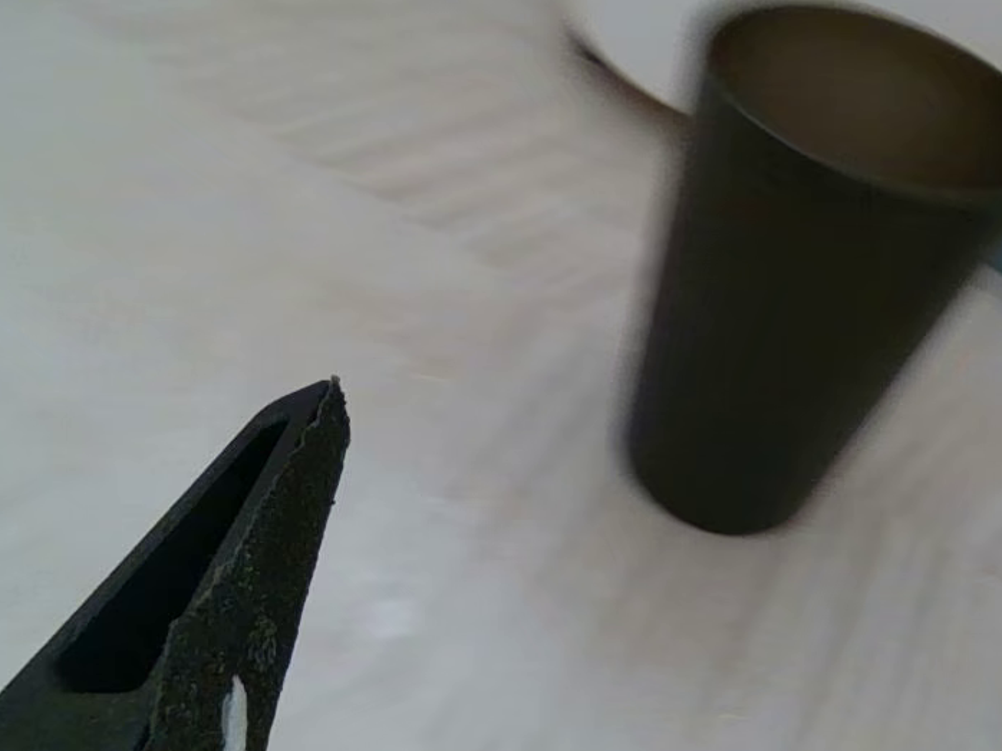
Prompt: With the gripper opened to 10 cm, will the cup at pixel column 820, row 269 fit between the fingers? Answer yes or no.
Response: yes

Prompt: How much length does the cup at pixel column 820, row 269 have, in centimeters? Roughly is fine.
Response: around 13 cm

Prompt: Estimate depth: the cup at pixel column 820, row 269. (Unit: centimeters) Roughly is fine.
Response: around 19 cm

